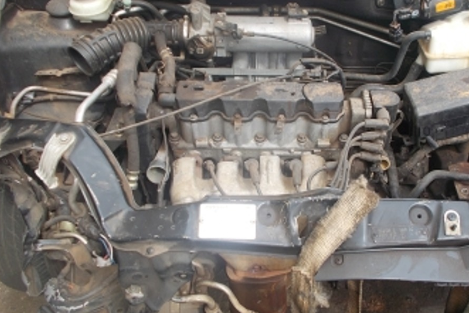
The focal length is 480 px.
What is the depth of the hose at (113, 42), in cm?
101.2
